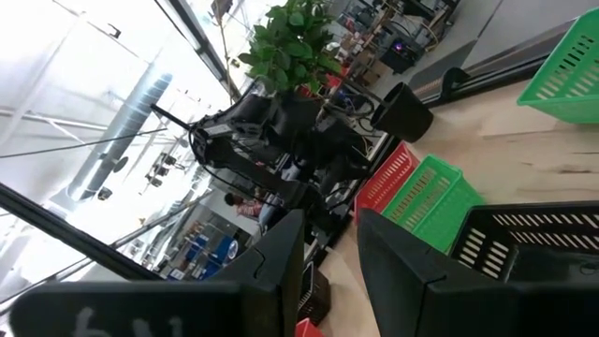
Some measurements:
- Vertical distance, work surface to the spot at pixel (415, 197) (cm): 3.0
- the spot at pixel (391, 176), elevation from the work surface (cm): 4.0
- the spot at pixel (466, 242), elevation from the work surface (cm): 3.8
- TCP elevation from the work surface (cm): 20.2
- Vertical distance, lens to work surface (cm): 23.1
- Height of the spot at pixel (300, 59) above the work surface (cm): 29.5
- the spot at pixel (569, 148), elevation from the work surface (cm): 0.0
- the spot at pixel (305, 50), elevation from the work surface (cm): 29.6
